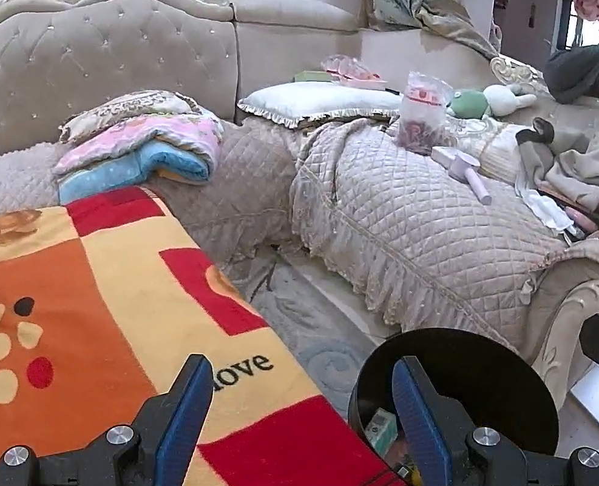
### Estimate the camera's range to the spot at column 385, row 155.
approx. 1.100m

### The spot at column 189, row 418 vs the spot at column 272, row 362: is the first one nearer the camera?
yes

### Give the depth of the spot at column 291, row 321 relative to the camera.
approx. 1.063m

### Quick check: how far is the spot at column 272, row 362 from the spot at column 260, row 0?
approx. 1.896m

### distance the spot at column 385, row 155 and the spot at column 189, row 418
approx. 1.097m

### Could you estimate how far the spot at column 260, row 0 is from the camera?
approx. 1.617m

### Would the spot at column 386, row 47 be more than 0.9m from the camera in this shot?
yes

